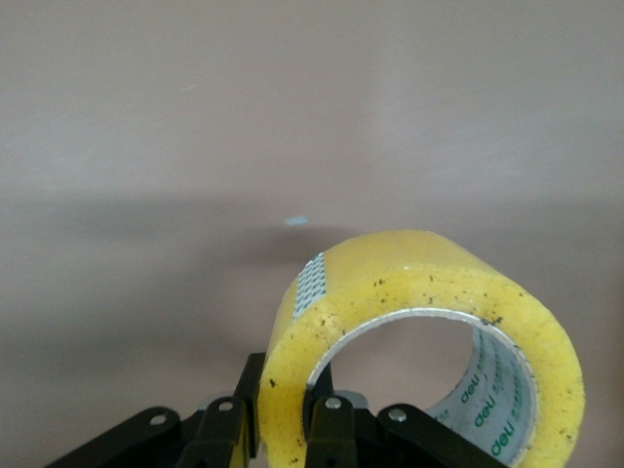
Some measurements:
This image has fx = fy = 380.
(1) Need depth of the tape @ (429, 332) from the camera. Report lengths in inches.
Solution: 10.8 in
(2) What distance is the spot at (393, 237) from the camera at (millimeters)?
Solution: 150 mm
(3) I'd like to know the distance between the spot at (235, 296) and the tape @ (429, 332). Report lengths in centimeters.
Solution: 14.4 cm
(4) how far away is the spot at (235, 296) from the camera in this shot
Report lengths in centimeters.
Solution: 27.6 cm
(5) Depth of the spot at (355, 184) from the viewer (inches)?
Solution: 10.4 in
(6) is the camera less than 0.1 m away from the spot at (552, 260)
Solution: no
